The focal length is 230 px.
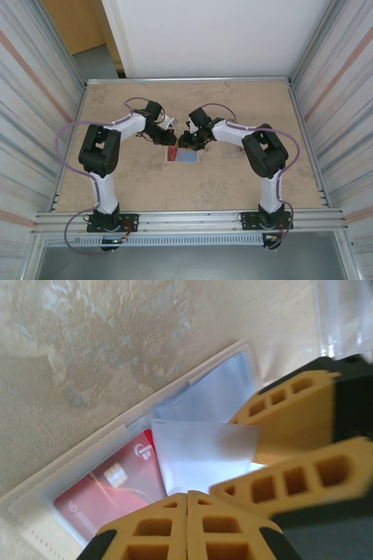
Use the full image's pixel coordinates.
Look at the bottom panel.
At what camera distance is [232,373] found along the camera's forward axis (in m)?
0.146

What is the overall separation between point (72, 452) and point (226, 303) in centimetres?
12.3

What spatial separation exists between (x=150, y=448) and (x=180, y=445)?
0.81 inches

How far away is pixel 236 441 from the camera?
0.115m

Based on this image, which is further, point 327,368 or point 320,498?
point 327,368

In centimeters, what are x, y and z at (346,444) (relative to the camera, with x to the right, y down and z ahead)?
(5.2, 0.8, 7.2)

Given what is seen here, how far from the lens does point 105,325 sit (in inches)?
3.97

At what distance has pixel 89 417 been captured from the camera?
0.104 metres

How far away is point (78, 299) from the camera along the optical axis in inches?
3.64

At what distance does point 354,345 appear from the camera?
0.274 metres

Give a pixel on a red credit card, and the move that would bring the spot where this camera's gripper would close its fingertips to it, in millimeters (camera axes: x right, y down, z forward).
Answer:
(110, 484), offset (-39, -1, 22)

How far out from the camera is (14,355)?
8.3 cm

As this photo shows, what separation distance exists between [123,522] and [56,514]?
0.054 metres

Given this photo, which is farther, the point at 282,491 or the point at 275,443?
the point at 275,443

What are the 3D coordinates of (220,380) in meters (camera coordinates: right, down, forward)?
(0.023, -0.023, 0.141)

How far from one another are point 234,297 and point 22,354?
4.80 inches

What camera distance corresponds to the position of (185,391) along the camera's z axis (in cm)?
12.9

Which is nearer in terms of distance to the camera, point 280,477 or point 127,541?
point 127,541

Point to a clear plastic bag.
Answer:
(344, 315)
